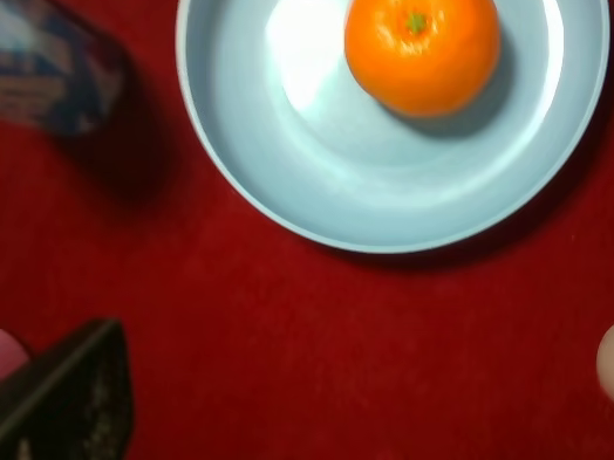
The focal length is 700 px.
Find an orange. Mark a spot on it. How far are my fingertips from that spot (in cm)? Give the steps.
Where the fingertips would meet: at (400, 364), depth ≈ 12.0 cm
Orange: at (423, 39), depth ≈ 31.8 cm
Ahead = object depth − fingertip depth = 31.8 − 12.0 = 19.8 cm
Right of the fingertips ≈ 1.8 cm
Down from the fingertips ≈ -9.6 cm
Total distance = √(ahead² + right² + down²) = √(19.8² + 1.8² + (-9.6)²) = 22.1 cm
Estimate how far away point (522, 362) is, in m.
0.36
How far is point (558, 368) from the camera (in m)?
0.36
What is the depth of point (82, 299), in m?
0.39
